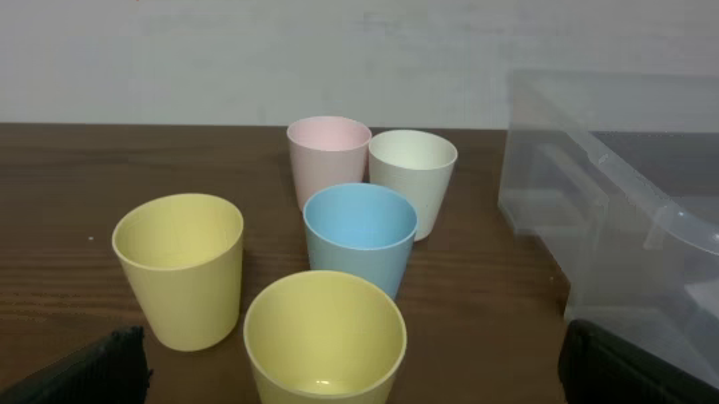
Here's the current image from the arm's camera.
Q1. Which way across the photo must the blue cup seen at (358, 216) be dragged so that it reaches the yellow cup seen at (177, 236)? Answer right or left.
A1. Left

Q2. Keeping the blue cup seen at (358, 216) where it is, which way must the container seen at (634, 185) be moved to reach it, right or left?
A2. Left

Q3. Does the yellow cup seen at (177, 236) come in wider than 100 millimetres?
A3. No

